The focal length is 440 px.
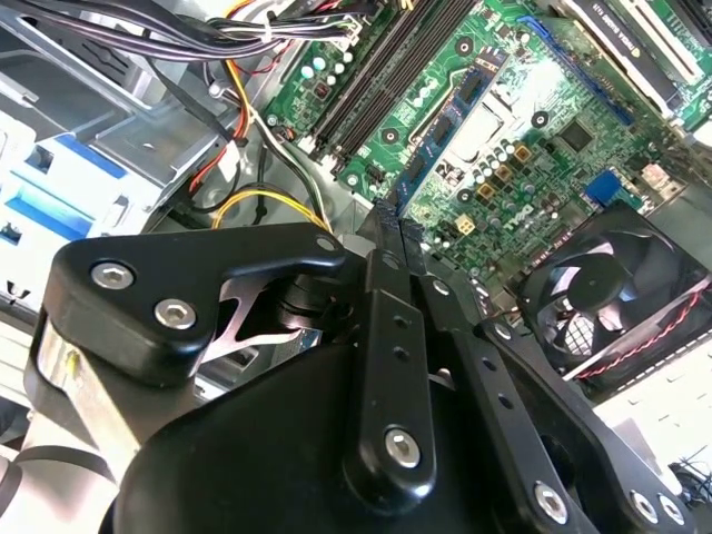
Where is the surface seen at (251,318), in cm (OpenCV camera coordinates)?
(-2.5, 1.3, 10.8)

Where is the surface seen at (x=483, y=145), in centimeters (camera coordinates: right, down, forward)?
(9.2, -8.5, 31.4)

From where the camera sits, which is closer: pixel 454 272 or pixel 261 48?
pixel 261 48

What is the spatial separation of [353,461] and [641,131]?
1.125 ft

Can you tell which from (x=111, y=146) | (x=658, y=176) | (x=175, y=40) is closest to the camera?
(x=111, y=146)

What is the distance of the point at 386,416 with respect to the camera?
68 mm

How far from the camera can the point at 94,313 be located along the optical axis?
0.069 m

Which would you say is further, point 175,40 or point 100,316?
point 175,40

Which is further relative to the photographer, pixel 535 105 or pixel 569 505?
pixel 535 105

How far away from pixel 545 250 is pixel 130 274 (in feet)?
1.124

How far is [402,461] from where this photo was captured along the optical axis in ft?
0.203

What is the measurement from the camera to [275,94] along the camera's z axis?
1.020ft

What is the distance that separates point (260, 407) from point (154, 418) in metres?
0.017

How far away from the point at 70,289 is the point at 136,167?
5.23 inches

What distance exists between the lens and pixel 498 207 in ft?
1.129

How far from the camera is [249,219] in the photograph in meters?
0.367

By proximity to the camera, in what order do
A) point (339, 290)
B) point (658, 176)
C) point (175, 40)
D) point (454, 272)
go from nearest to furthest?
1. point (339, 290)
2. point (175, 40)
3. point (658, 176)
4. point (454, 272)

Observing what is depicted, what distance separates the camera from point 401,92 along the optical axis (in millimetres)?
297

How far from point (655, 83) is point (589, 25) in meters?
0.050

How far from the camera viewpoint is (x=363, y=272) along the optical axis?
116mm

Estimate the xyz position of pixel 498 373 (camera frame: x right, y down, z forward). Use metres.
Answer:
(0.030, 0.022, 0.091)

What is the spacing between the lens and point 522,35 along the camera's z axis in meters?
0.275

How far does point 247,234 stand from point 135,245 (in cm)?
2.6
